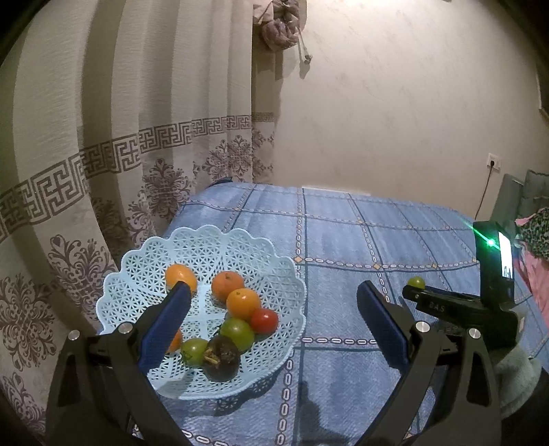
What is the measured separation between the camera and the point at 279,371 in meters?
0.167

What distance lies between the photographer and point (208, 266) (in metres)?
0.268

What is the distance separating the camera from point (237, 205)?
0.439m

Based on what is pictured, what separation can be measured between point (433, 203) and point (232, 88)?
127.9cm

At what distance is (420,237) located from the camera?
36.3 cm

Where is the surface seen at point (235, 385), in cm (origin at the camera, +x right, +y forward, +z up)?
(-2.8, 12.6, -12.2)

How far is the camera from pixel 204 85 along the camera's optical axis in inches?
17.92

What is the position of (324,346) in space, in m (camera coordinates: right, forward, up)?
(0.055, 0.191, -0.127)

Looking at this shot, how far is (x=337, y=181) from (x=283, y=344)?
1088mm

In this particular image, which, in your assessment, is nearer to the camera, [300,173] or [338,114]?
[338,114]

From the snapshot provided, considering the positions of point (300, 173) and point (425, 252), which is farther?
point (300, 173)

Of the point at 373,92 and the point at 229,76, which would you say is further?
the point at 373,92

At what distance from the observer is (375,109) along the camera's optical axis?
893 millimetres

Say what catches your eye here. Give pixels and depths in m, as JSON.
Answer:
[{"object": "basket", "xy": [281, 274], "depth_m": 0.231}]

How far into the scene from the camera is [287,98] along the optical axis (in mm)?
969

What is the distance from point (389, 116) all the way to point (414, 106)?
175 millimetres

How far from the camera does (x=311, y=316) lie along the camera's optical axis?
22.6 centimetres

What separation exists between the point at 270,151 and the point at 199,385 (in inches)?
43.39
